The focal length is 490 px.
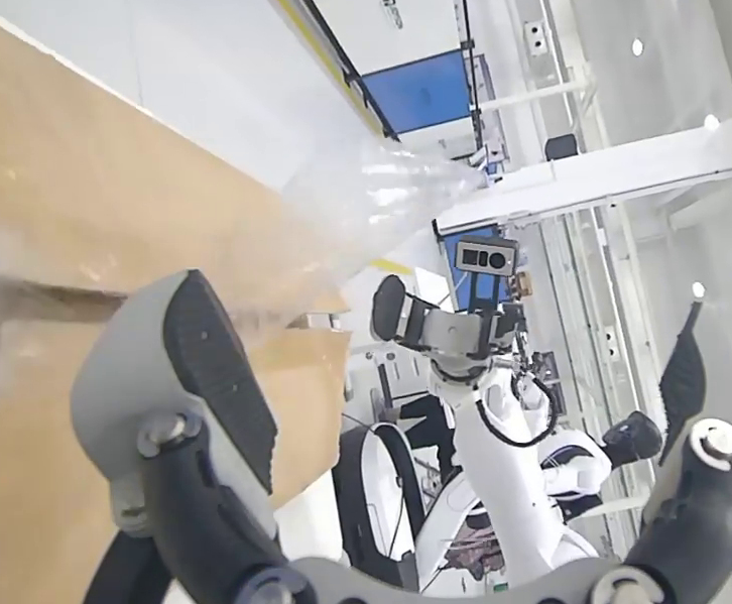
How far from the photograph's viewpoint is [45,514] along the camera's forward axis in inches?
6.68

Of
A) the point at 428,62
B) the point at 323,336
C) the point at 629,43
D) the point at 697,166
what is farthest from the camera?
the point at 629,43

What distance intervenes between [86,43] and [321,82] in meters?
2.199

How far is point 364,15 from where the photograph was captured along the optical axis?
3157mm

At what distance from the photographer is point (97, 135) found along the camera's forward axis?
22.5cm

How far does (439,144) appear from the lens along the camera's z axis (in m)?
5.433

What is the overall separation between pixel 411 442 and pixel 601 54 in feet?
26.562

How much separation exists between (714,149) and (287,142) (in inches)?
239.20

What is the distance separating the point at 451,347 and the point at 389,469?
1.823 m

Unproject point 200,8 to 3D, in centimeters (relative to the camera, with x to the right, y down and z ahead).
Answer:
(-65.3, -114.8, 193.6)

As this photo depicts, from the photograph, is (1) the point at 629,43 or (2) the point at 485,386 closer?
(2) the point at 485,386

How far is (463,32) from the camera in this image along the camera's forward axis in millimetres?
3436

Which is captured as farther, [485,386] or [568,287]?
[568,287]

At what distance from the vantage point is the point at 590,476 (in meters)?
1.816

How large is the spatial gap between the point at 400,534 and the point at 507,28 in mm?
8284

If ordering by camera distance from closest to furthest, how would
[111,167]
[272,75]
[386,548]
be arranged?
[111,167] < [386,548] < [272,75]

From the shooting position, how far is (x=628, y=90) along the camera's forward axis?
7.486 meters

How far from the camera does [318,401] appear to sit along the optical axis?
38.7 cm

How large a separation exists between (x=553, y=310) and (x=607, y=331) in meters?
1.126

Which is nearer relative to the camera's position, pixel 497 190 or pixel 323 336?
pixel 323 336

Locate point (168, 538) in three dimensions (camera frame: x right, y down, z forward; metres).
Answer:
(-0.029, 0.035, 0.077)

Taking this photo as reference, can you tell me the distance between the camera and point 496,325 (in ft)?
1.433

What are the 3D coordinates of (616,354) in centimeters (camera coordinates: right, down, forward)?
(484.0, 104.2, 876.1)
